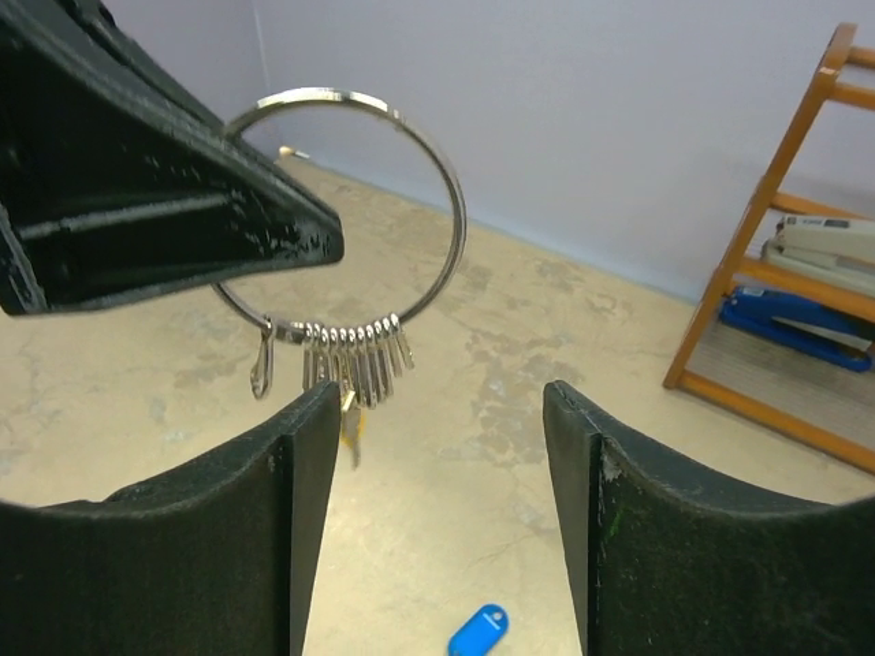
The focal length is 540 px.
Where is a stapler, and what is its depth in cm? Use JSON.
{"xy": [830, 249], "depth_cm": 40.2}
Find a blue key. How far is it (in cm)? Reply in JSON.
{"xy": [487, 625], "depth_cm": 36.2}
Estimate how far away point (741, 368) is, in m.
0.56
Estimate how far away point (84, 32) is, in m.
0.12
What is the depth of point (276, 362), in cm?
54.0
